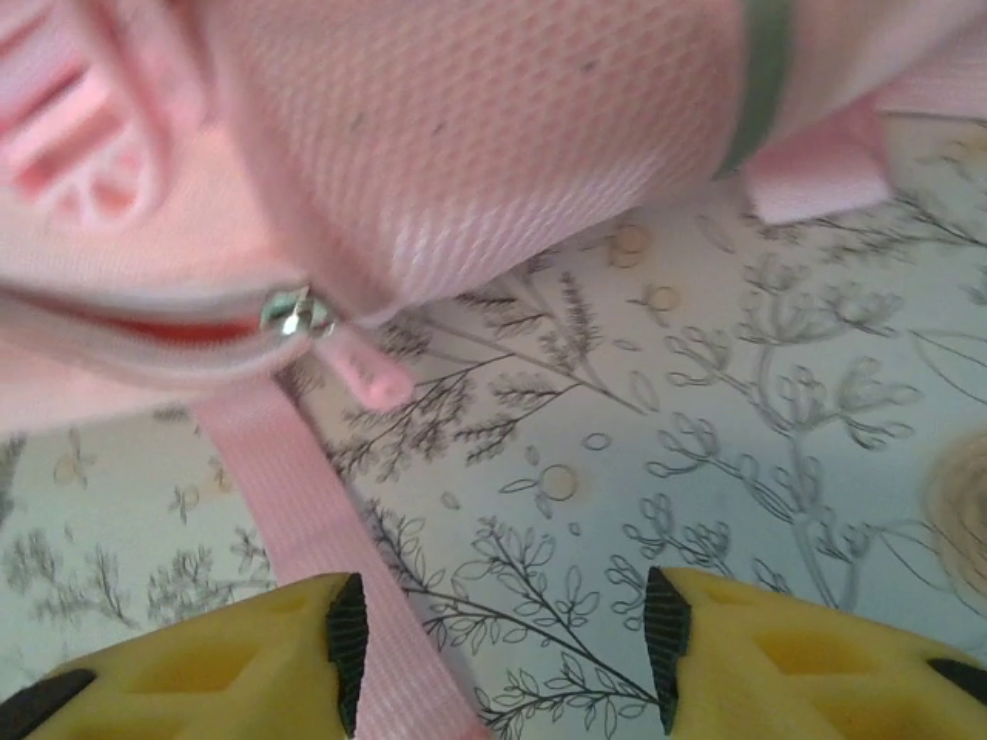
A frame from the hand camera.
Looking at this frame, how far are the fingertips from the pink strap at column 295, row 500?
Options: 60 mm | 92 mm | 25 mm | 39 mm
92 mm
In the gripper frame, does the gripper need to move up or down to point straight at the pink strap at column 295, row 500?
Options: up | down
down
